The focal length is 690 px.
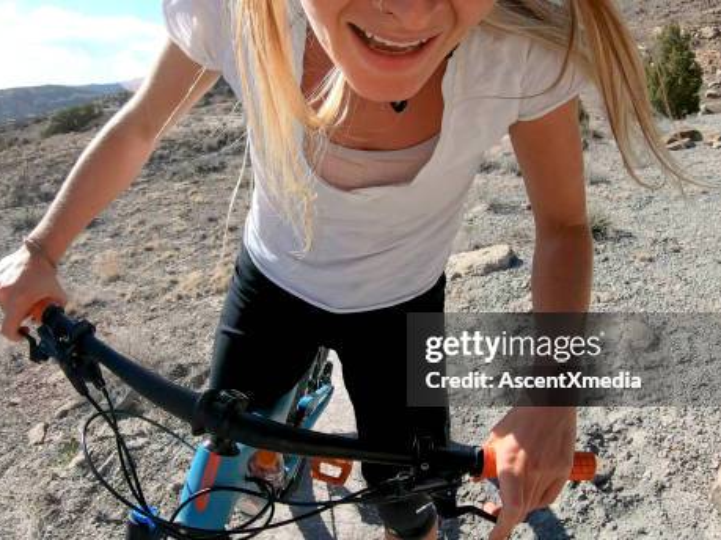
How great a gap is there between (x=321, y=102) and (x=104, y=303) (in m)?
4.68

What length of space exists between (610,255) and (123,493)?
3293 millimetres

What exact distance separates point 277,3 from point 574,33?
604mm

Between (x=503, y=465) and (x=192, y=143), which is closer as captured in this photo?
(x=503, y=465)

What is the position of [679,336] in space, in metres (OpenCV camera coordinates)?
(1.55, 0.32, 3.47)

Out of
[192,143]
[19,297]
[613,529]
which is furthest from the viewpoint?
[192,143]

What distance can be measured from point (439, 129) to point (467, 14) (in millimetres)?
459

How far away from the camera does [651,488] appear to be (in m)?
2.63

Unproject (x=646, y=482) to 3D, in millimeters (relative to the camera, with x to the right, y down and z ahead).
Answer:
(1066, 796, 2662)

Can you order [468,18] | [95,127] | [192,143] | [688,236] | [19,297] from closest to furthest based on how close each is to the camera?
1. [468,18]
2. [19,297]
3. [688,236]
4. [192,143]
5. [95,127]

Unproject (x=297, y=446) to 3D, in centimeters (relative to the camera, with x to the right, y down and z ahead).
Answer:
(-11, 30, 118)

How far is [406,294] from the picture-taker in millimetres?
1785

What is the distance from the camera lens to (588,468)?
128 cm

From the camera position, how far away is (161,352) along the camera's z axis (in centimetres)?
439

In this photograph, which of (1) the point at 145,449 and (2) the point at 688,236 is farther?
(2) the point at 688,236

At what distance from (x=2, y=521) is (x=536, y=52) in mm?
3108

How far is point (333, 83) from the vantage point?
156 centimetres

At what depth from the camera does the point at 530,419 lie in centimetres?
126

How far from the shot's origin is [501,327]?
383 centimetres

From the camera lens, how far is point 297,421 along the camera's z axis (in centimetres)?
232

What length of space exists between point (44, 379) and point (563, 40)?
4.05m

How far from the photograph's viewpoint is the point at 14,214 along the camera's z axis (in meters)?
10.0

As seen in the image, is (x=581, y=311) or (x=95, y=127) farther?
(x=95, y=127)
